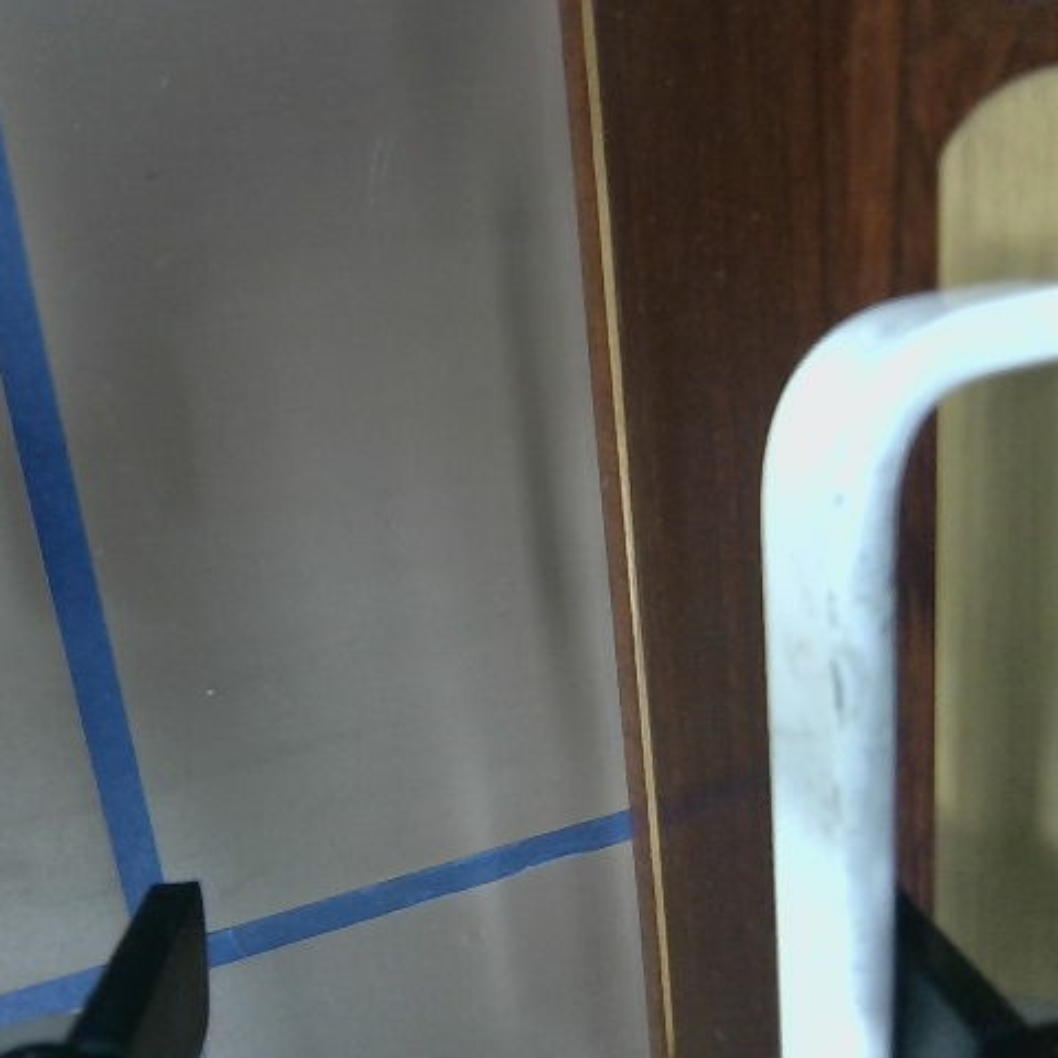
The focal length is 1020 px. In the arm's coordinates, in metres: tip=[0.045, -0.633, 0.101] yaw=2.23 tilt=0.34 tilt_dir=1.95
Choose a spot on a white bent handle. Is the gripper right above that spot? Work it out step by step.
White bent handle: pixel (851, 408)
Going straight down, the gripper lands at: (347, 681)
Gap right in the picture: about 0.023 m
Gap up in the picture: about 0.078 m
Picture right, in the arm's axes = (cos(yaw), sin(yaw)) = (cos(2.23), sin(2.23)) = (-0.612, 0.790)
Picture up, in the arm's axes = (-sin(yaw), cos(yaw)) = (-0.790, -0.612)
Move = gap right * picture right + gap up * picture up = 0.023 * (-0.612, 0.790) + 0.078 * (-0.790, -0.612) = (-0.076, -0.030) m
Target = tip + move = (0.045, -0.633) + (-0.076, -0.030) = (-0.031, -0.663) m
Length of the move = sqrt((-0.076)^2 + (-0.030)^2) = 0.082 m
Lined up (within 0.02 m)? 0.082 >= 0.02, so no
